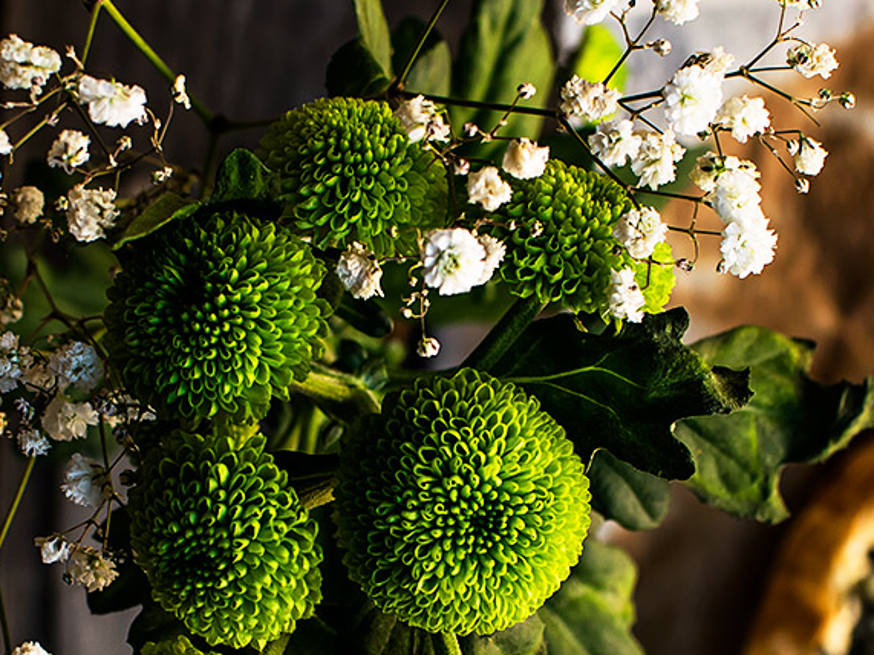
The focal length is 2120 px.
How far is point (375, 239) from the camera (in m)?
0.367
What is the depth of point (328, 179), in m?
0.360
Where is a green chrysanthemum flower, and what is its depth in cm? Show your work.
Location: (461, 504)
Opposite edges: (456, 371), (464, 632)
Span in the image = √((464 - 456)² + (632 - 371)²) = 261 px
Physical span ≈ 4.4 cm
Depth = focal length × physical span / span in the image = 2120 × 4.4 / 261 = 35.7 cm
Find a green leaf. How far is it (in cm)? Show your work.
Location: (622, 387)
Opposite edges: (505, 357), (730, 407)
Span in the image = √((730 - 505)² + (407 - 357)²) = 230 px
Physical span ≈ 4.0 cm
Depth = focal length × physical span / span in the image = 2120 × 4.0 / 230 = 36.9 cm
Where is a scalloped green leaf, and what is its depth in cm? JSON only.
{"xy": [602, 646], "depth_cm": 44.9}
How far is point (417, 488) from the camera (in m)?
0.350
